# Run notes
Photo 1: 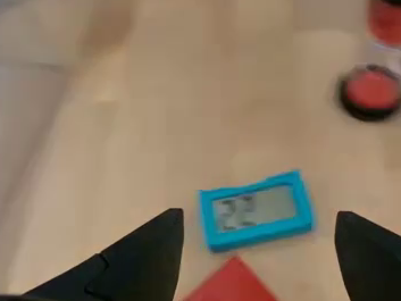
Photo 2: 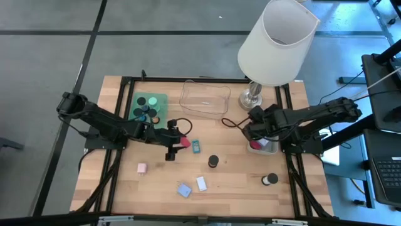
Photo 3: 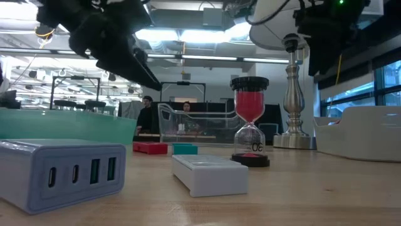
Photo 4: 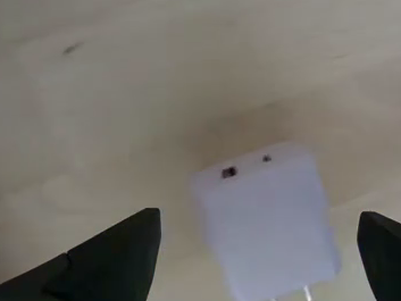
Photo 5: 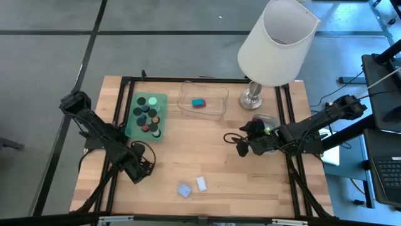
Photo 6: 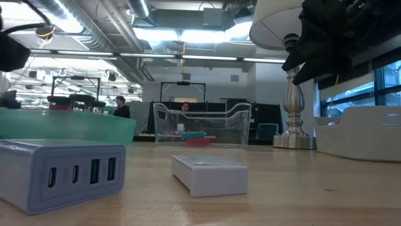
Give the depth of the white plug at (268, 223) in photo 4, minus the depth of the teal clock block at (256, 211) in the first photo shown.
-9.4 centimeters.
